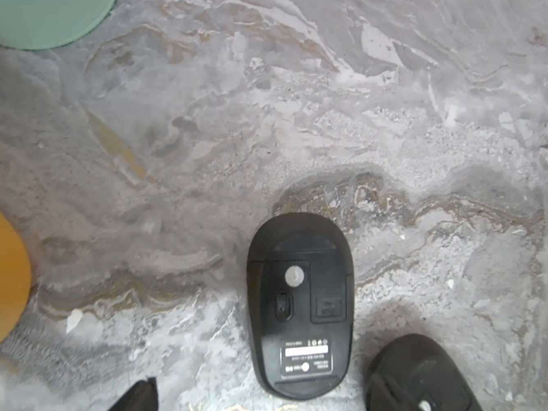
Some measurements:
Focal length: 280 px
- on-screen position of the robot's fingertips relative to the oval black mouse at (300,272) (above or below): below
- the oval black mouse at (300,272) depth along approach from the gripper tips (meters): 0.055
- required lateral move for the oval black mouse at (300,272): right
